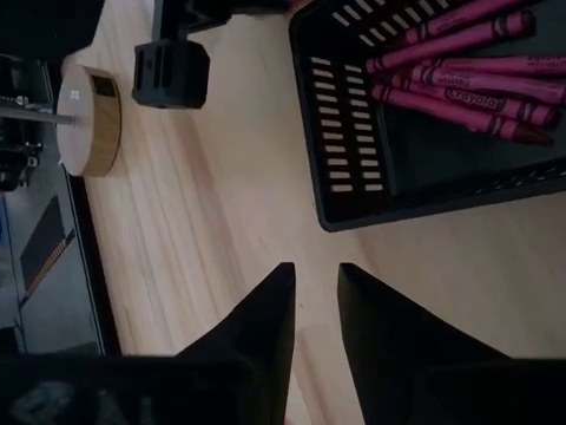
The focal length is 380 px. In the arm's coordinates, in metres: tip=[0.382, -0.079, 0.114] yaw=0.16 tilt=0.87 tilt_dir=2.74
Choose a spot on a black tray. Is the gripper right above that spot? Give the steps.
Black tray: pixel (405, 167)
Spot straight below the gripper: (468, 264)
Error right in the image ≈ -0.030 m
Error up in the image ≈ 0.052 m
Image right, in the arm's axes = (cos(yaw), sin(yaw)) = (cos(0.16), sin(0.16)) = (0.987, 0.159)
Image up, in the arm's axes = (-sin(yaw), cos(yaw)) = (-0.159, 0.987)
Move = error right · image right + error up · image up = -0.030 · (0.987, 0.159) + 0.052 · (-0.159, 0.987) = (-0.038, 0.047) m
Goal = tip + move = (0.382, -0.079) + (-0.038, 0.047) = (0.344, -0.032) m
Distance to move = √((-0.038)² + 0.047²) = 0.060 m
Lined up (within 0.02 m)? 0.060 ≥ 0.02, so no
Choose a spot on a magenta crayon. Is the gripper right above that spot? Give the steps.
Magenta crayon: pixel (512, 27)
Spot straight below the gripper: (468, 264)
Error right in the image ≈ 0.028 m
Error up in the image ≈ 0.106 m
Image right, in the arm's axes = (cos(yaw), sin(yaw)) = (cos(0.16), sin(0.16)) = (0.987, 0.159)
Image up, in the arm's axes = (-sin(yaw), cos(yaw)) = (-0.159, 0.987)
Move = error right · image right + error up · image up = 0.028 · (0.987, 0.159) + 0.106 · (-0.159, 0.987) = (0.011, 0.109) m
Goal = tip + move = (0.382, -0.079) + (0.011, 0.109) = (0.393, 0.030) m
Distance to move = √(0.011² + 0.109²) = 0.110 m
Lined up (within 0.02 m)? 0.110 ≥ 0.02, so no
